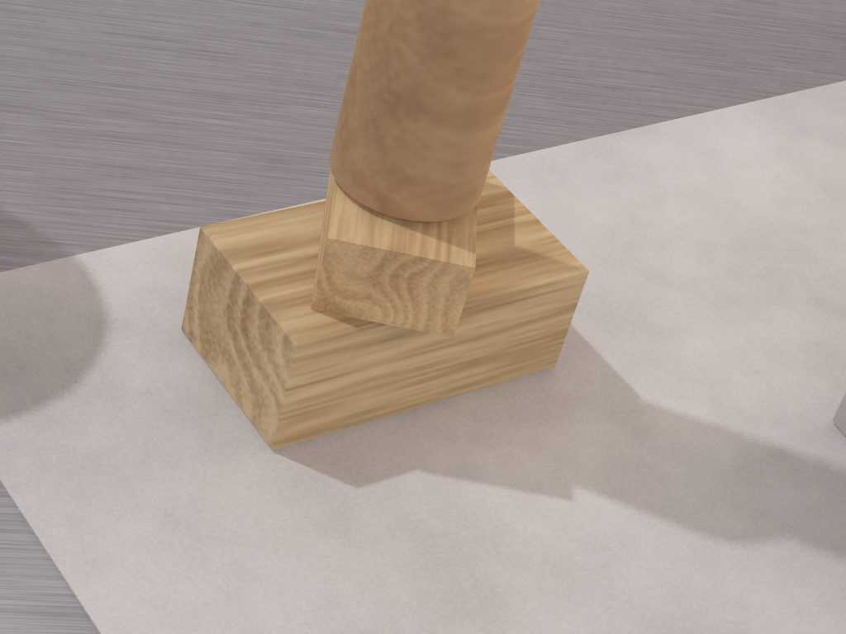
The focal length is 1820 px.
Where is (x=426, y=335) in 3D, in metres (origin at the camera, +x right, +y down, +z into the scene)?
(0.001, 0.004, 0.424)

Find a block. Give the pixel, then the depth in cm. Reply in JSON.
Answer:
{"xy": [363, 361], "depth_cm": 41.6}

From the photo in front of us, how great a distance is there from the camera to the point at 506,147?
1.774 feet

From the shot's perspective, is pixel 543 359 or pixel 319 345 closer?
pixel 319 345

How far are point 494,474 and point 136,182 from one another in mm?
131

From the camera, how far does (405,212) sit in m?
0.40

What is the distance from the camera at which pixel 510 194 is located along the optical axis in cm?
46.2

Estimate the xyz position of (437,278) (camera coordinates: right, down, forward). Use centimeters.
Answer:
(0.3, -0.8, 40.2)

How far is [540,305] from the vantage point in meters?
0.44

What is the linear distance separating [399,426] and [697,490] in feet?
0.24

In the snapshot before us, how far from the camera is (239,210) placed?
487 millimetres

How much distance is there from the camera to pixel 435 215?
406 mm

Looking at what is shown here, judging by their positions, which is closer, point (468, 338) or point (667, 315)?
point (468, 338)

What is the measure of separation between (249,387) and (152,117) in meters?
0.12

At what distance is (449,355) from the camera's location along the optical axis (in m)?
0.43

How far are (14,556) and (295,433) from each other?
0.07 meters

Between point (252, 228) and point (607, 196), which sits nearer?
point (252, 228)

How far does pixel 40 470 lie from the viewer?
39.8 cm
